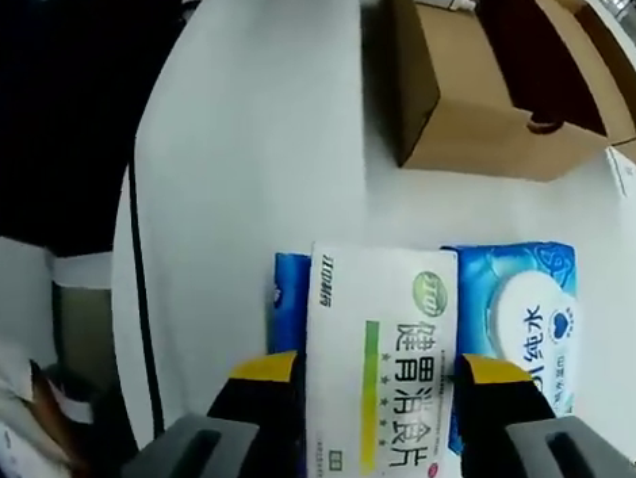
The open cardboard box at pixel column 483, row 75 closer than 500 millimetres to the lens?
Yes
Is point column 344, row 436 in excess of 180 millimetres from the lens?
No
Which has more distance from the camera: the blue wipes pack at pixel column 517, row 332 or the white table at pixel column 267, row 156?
The white table
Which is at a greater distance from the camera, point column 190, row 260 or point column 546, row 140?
Point column 190, row 260
